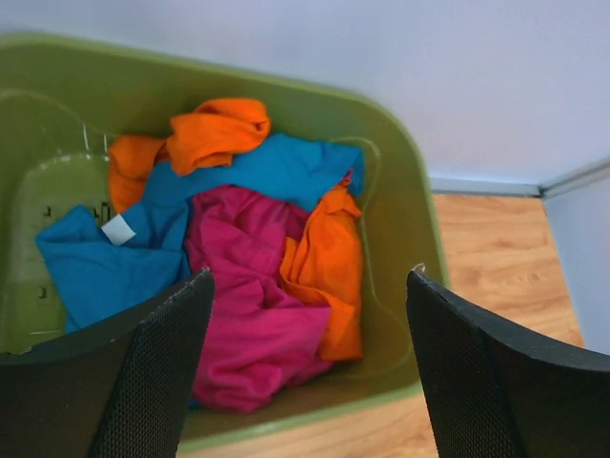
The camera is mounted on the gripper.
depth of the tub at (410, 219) 382 millimeters
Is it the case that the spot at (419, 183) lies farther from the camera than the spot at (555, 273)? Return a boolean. False
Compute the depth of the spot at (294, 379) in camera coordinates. 339 millimeters
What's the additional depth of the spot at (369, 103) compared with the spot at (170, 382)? 257 millimeters
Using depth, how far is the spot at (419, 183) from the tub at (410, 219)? 39 millimeters
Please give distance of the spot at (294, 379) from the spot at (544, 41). 382 millimeters
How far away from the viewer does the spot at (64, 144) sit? 340 millimeters
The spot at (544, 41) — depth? 333 millimeters
